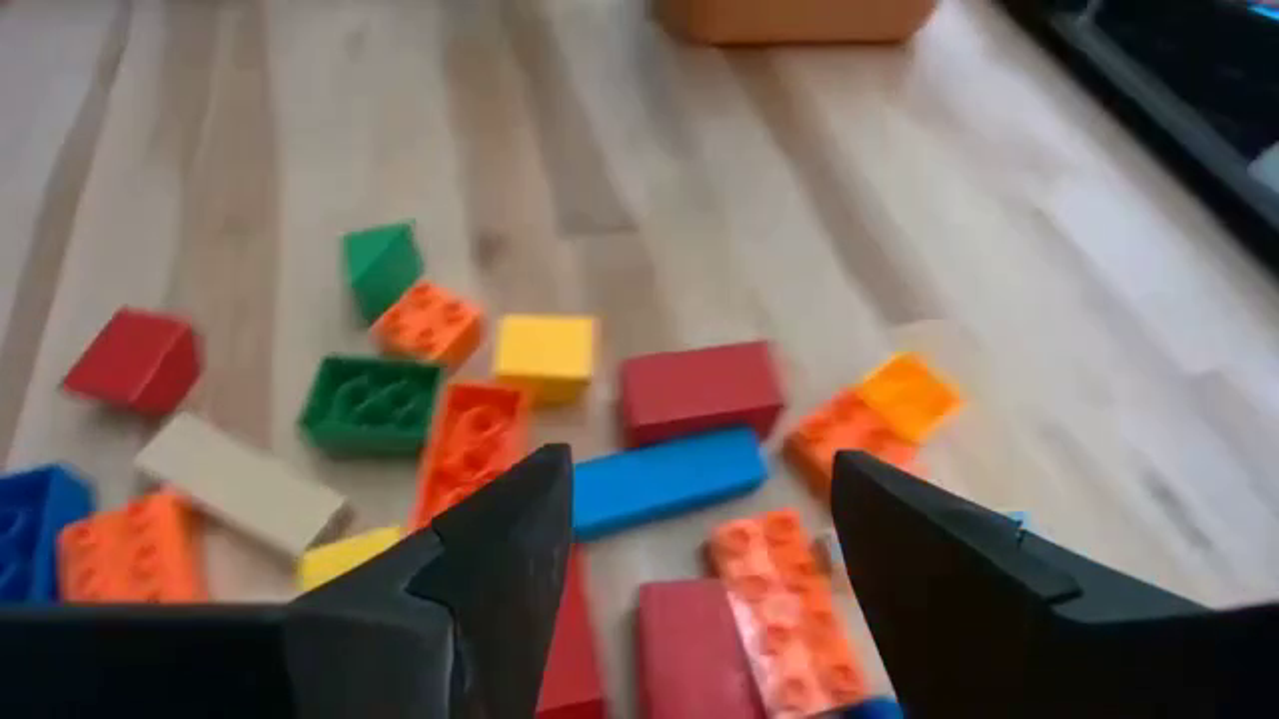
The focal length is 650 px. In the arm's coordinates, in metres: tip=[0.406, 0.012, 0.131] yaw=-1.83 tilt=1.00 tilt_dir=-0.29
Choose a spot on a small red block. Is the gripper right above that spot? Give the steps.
Small red block: at (694, 670)
Going straight down, the gripper lands at: (670, 635)
Offset right in the picture ≈ 0.008 m
Offset up in the picture ≈ -0.009 m
Picture right, in the arm's axes = (cos(yaw), sin(yaw)) = (cos(-1.83), sin(-1.83)) = (-0.256, -0.967)
Picture up, in the arm's axes = (-sin(yaw), cos(yaw)) = (0.967, -0.256)
Move = offset right · picture right + offset up · picture up = 0.008 · (-0.256, -0.967) + (-0.009) · (0.967, -0.256) = (-0.011, -0.005) m
Goal = tip + move = (0.406, 0.012) + (-0.011, -0.005) = (0.395, 0.007) m
Distance to move = √((-0.011)² + (-0.005)²) = 0.012 m
Lined up (within 0.02 m)? 0.012 < 0.02, so yes
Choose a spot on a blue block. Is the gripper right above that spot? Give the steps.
Blue block: at (642, 486)
Going straight down, the gripper lands at: (670, 635)
Offset right in the picture ≈ -0.008 m
Offset up in the picture ≈ 0.055 m
Picture right, in the arm's axes = (cos(yaw), sin(yaw)) = (cos(-1.83), sin(-1.83)) = (-0.256, -0.967)
Picture up, in the arm's axes = (-sin(yaw), cos(yaw)) = (0.967, -0.256)
Move = offset right · picture right + offset up · picture up = -0.008 · (-0.256, -0.967) + 0.055 · (0.967, -0.256) = (0.055, -0.006) m
Goal = tip + move = (0.406, 0.012) + (0.055, -0.006) = (0.461, 0.006) m
Distance to move = √(0.055² + (-0.006)²) = 0.055 m
Lined up (within 0.02 m)? 0.055 ≥ 0.02, so no
